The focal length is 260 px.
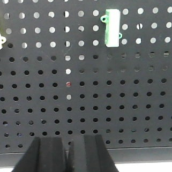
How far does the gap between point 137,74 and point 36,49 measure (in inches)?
4.82

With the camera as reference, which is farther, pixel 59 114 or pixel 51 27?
pixel 59 114

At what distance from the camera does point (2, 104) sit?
0.315 metres

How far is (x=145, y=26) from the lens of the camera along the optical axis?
304 millimetres

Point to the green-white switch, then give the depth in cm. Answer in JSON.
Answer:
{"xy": [112, 28], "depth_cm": 28.1}

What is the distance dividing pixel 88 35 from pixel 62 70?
5.0 centimetres

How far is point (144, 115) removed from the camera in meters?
0.336

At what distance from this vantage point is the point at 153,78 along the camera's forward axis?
1.059ft

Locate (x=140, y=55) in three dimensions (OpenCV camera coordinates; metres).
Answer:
(0.063, -0.035, 0.313)

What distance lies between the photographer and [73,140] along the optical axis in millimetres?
106

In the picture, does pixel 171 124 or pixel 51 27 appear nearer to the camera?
pixel 51 27

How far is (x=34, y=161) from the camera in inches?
3.56

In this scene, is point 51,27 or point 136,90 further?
point 136,90

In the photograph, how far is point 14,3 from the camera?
0.925 feet

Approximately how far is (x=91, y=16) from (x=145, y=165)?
20.5 centimetres

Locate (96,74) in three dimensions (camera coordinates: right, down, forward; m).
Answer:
(0.012, -0.013, 0.315)

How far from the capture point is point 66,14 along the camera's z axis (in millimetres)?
290

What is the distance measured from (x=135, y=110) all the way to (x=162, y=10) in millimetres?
119
